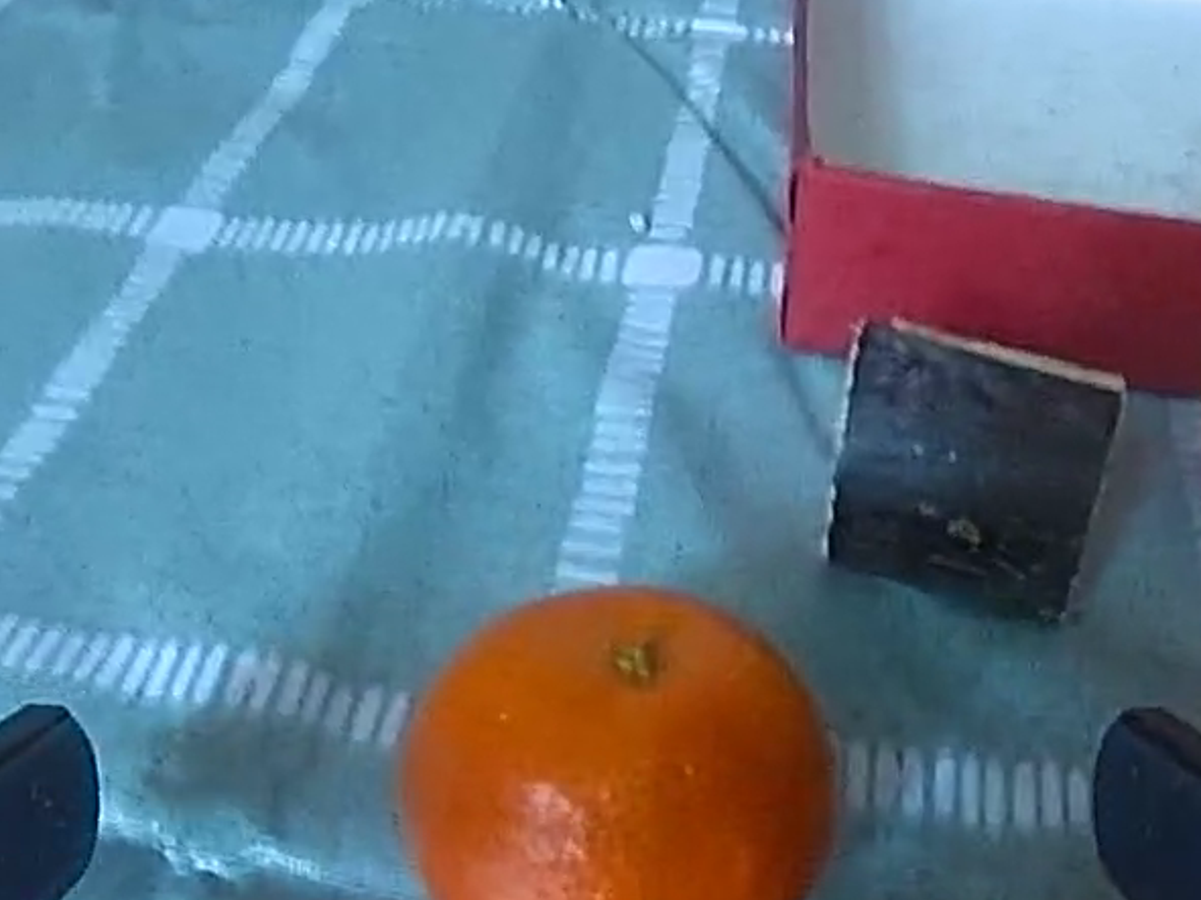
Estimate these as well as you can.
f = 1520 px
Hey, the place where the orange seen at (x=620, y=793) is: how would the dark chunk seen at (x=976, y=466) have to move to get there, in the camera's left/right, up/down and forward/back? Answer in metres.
0.043 to the left; 0.026 down; 0.047 back

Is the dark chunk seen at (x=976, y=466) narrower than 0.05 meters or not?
Yes.

